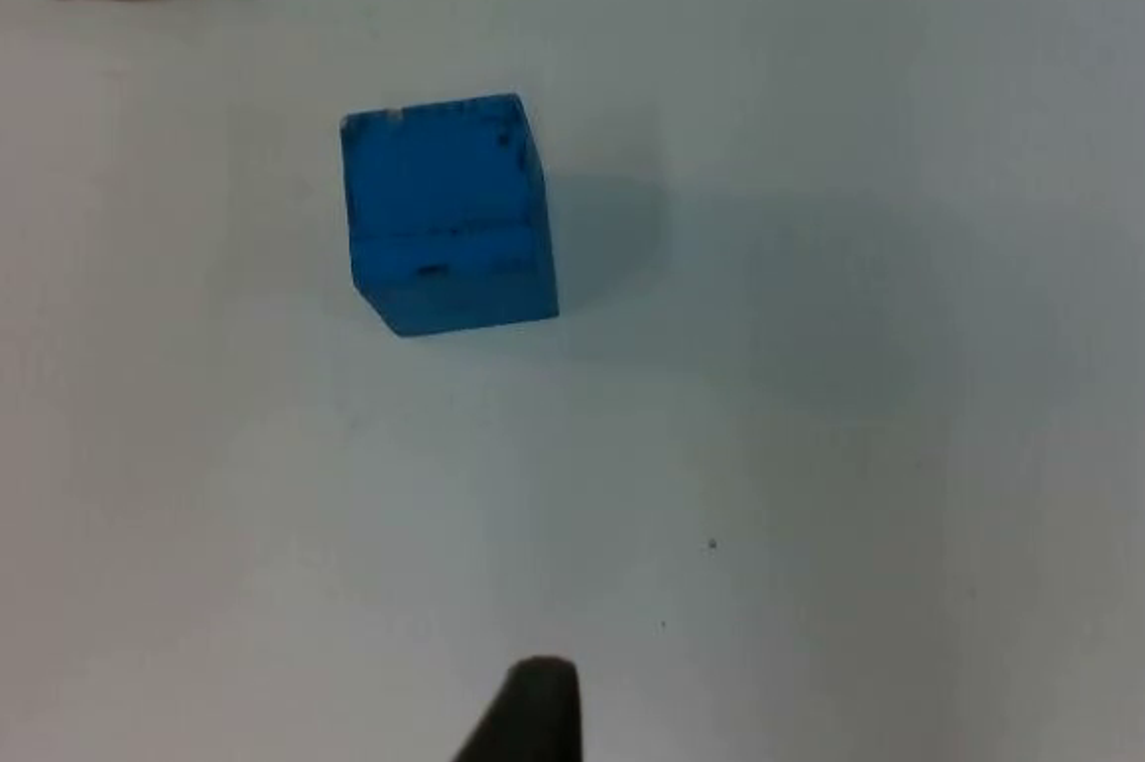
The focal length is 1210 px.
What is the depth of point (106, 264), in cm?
37.3
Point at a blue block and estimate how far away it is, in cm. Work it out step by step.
Location: (443, 179)
Edges: (432, 106), (461, 328)
Span in pixels = sqrt((461 - 432)^2 + (328 - 106)^2) = 224 px
True span: about 6.4 cm
Depth = focal length * true span / span in pixels = 1210 * 6.4 / 224 = 34.6 cm
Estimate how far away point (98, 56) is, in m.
0.39
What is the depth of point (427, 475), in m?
0.35
